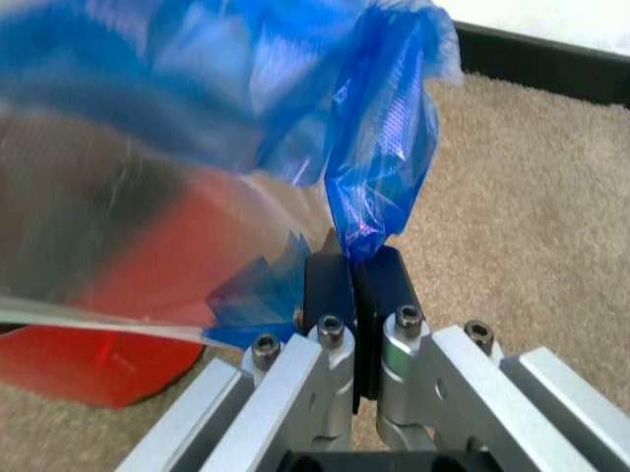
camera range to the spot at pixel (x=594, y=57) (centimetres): 39.1
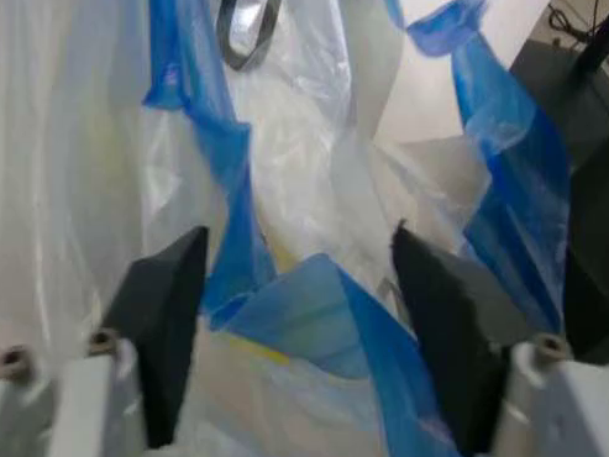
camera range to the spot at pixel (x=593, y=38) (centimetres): 127.8
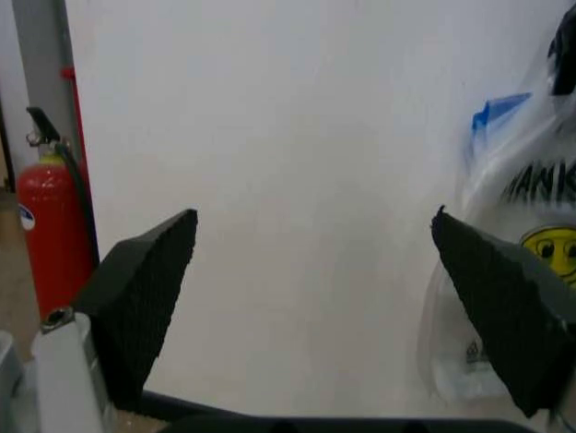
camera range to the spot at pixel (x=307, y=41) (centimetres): 45.7
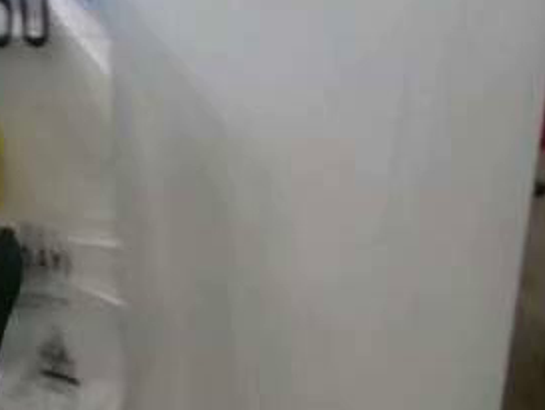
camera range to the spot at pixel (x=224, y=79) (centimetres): 52.1
